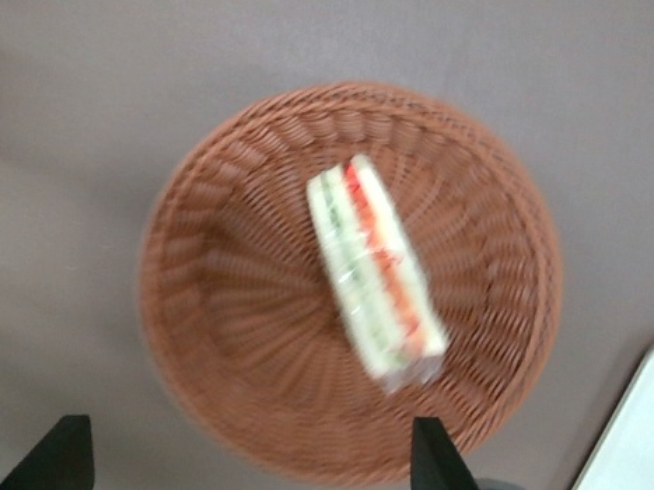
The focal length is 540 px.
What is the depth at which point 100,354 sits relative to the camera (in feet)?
1.463

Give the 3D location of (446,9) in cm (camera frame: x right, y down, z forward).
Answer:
(8.4, -16.8, 39.2)

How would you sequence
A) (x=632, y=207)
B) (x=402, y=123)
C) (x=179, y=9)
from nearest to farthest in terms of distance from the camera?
(x=402, y=123) → (x=179, y=9) → (x=632, y=207)

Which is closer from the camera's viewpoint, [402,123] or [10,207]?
[402,123]

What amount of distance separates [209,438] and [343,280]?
0.719 ft

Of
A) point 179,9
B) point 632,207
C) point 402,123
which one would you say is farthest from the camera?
point 632,207

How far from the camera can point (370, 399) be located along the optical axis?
0.435m

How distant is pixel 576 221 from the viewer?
42.1 cm

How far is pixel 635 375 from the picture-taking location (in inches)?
17.38

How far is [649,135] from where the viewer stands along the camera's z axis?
409 mm

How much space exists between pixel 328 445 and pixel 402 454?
5.8 centimetres

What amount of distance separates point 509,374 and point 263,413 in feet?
0.617

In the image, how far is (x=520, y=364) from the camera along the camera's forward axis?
0.386 metres

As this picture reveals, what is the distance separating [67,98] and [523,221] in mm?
343

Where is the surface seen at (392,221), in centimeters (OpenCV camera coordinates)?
(4.1, -1.5, 34.9)

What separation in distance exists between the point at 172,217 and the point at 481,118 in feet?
0.769

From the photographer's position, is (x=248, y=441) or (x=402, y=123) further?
(x=248, y=441)

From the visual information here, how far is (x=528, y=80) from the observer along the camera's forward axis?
0.402 meters

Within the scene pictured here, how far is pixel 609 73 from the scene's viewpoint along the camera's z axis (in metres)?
0.401

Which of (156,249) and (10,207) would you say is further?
(10,207)

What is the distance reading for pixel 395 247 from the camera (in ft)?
1.112

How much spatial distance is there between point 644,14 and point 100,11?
39.0 centimetres

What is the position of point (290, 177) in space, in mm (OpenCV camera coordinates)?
(-28, -51, 406)
